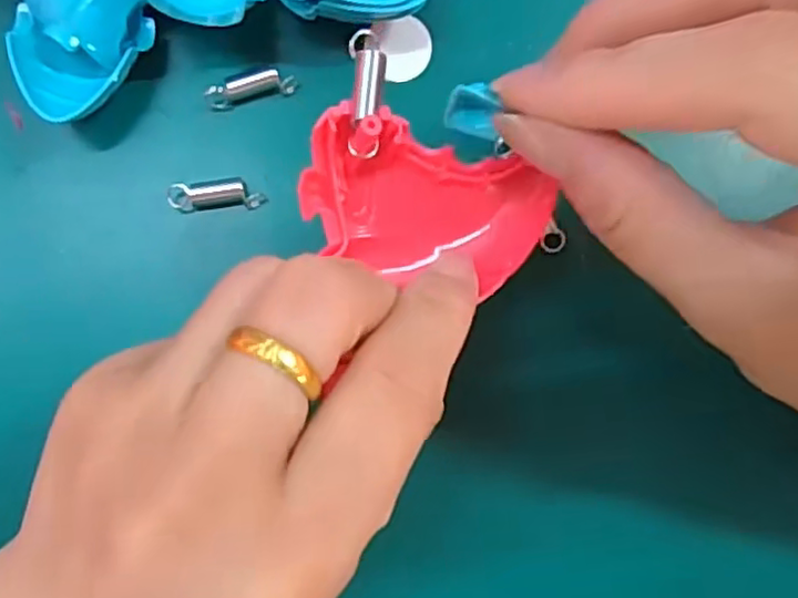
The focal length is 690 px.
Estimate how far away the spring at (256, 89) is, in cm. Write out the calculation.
Edges: (205, 98), (293, 79)
Physical span ~ 2.7 cm
Span in pixels = sqrt((293 - 205)**2 + (98 - 79)**2) = 90 px
Depth = focal length * physical span / span in pixels = 690 * 2.7 / 90 = 20.7 cm
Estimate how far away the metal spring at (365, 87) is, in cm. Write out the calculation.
Edges: (368, 30), (366, 159)
Physical span ~ 2.9 cm
Span in pixels = sqrt((368 - 366)**2 + (159 - 30)**2) = 129 px
Depth = focal length * physical span / span in pixels = 690 * 2.9 / 129 = 15.5 cm
